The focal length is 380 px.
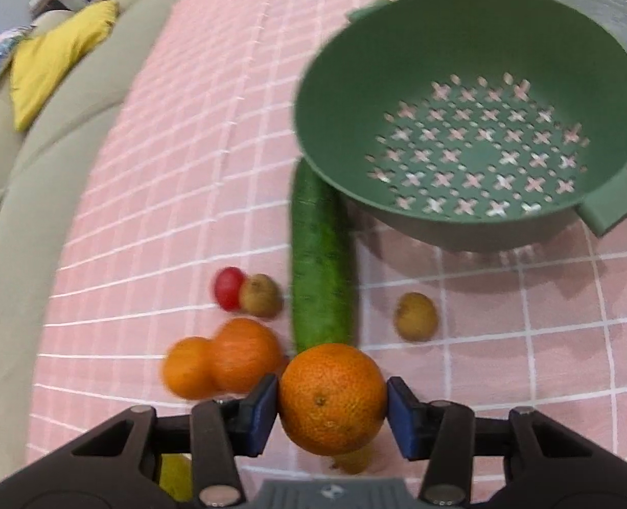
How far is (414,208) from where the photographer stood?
0.241 m

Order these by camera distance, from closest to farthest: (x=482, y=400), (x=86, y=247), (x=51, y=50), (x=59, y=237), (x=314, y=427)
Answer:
1. (x=314, y=427)
2. (x=482, y=400)
3. (x=86, y=247)
4. (x=59, y=237)
5. (x=51, y=50)

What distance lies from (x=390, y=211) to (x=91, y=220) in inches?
17.03

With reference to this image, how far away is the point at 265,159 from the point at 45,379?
1.217ft

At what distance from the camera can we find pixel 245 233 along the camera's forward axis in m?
0.300

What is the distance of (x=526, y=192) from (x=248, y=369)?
202 mm

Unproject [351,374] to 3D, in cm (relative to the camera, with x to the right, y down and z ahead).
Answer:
(1.3, 4.1, 12.6)

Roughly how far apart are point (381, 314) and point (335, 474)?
0.328 feet

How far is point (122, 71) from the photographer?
68.7 cm

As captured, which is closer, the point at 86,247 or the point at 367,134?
the point at 367,134

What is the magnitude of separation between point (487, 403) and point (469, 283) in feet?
0.228

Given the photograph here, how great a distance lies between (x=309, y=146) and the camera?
209mm

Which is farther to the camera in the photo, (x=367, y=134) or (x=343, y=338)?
(x=367, y=134)

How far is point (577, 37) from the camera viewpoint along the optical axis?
16.5 centimetres

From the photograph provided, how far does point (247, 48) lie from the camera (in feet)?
1.449

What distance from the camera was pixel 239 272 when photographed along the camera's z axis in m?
0.263

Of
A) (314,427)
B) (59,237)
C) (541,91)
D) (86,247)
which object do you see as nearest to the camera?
(314,427)

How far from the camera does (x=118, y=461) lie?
60 mm

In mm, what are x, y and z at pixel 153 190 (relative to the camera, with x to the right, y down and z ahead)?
(-175, -73, 391)

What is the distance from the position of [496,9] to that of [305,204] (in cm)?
19.5

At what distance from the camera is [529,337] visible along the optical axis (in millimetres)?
181

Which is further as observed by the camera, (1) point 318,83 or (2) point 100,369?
(2) point 100,369

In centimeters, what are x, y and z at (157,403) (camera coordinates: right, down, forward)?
(-12.6, 11.5, 27.0)
